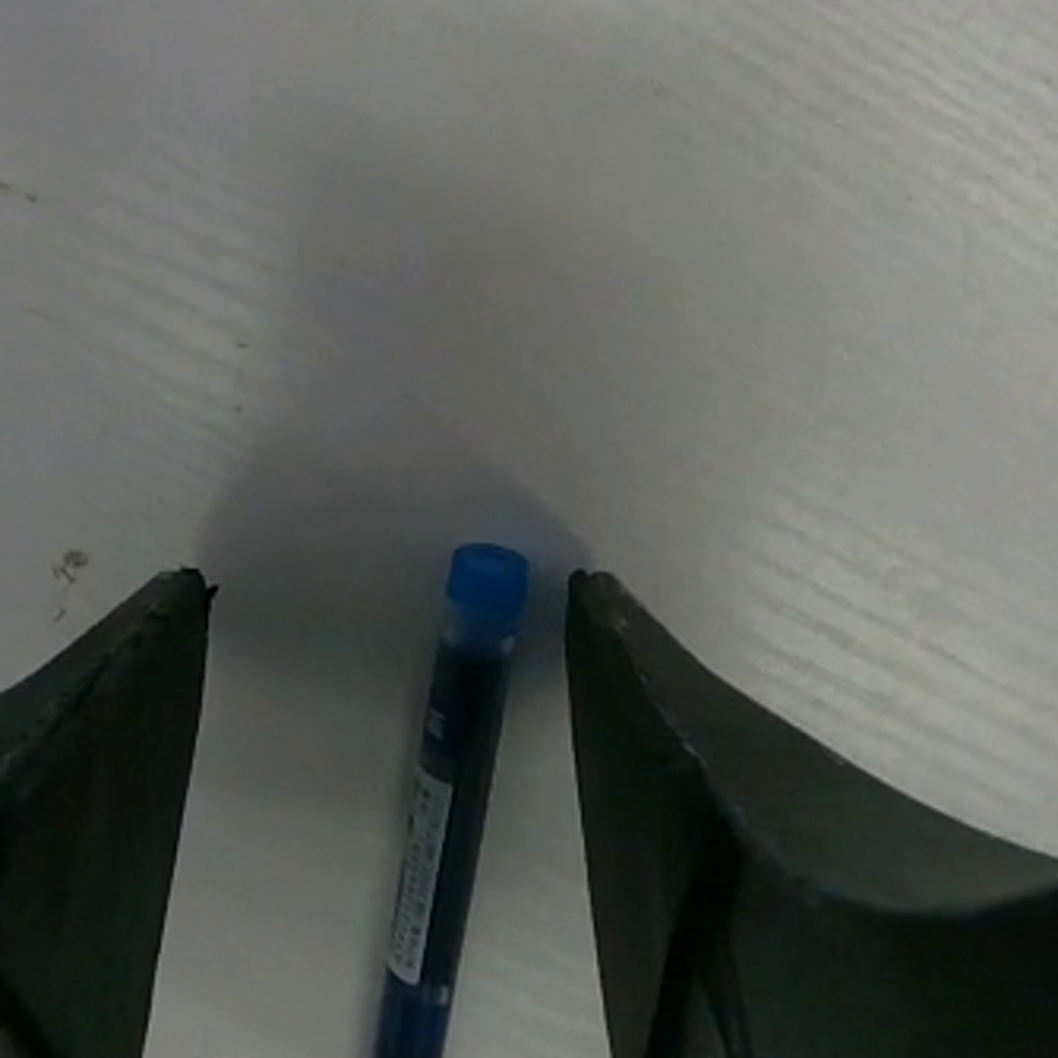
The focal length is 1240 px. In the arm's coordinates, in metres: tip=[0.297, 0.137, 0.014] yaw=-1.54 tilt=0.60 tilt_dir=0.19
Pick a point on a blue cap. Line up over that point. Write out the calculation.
Blue cap: at (491, 576)
Where the gripper would land: (406, 576)
Gap right in the picture: about 0.011 m
Gap up in the picture: about 0.003 m
Picture right, in the arm's axes = (cos(yaw), sin(yaw)) = (cos(-1.54), sin(-1.54)) = (0.031, -1.000)
Picture up, in the arm's axes = (-sin(yaw), cos(yaw)) = (1.000, 0.031)
Move = gap right * picture right + gap up * picture up = 0.011 * (0.031, -1.000) + 0.003 * (1.000, 0.031) = (0.003, -0.011) m
New position = tip + move = (0.297, 0.137) + (0.003, -0.011) = (0.300, 0.126) m
Length of the move = sqrt(0.003^2 + (-0.011)^2) = 0.011 m
Lined up before moving (within 0.02 m)? 0.011 < 0.02, so yes
